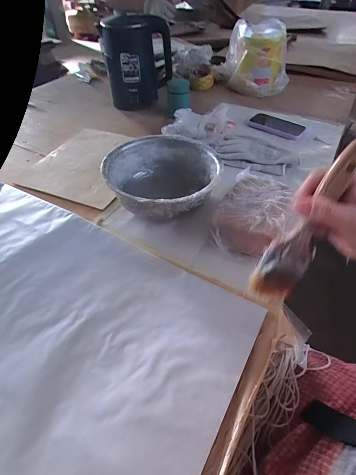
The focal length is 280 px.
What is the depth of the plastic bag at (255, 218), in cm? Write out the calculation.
Edges: (275, 179), (238, 254)
True span ≈ 14.2 cm
Apparent span = sqrt((275 - 238)^2 + (254 - 179)^2) = 84 px
Depth = focal length * true span / apparent span = 280 * 14.2 / 84 = 47.3 cm
